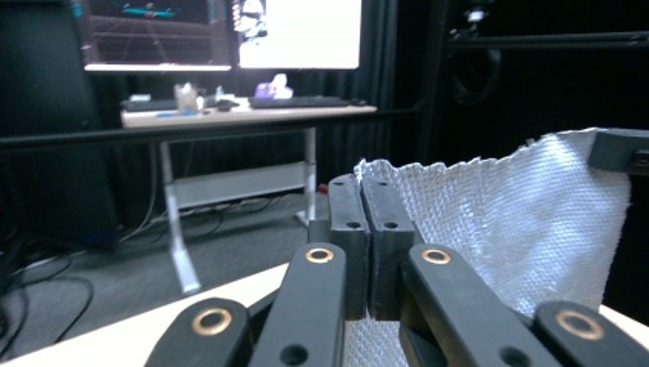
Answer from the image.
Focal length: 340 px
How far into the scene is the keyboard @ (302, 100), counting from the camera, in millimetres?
1485 millimetres
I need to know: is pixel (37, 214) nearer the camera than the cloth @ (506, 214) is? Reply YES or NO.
NO
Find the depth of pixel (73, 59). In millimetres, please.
1152 millimetres
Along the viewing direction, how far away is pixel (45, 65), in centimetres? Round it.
119 centimetres
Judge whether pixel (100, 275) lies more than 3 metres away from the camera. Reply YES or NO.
NO
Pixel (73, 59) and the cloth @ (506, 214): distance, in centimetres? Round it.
144 centimetres
